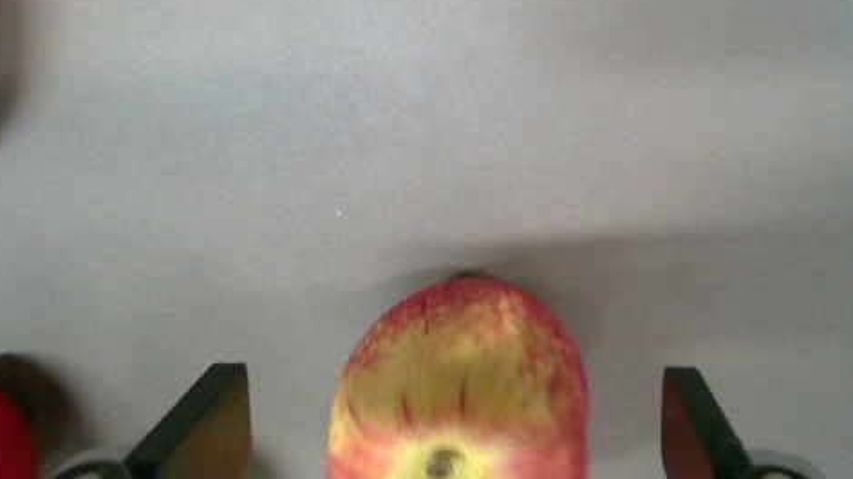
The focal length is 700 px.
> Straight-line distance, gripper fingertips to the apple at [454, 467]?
0.6 inches.
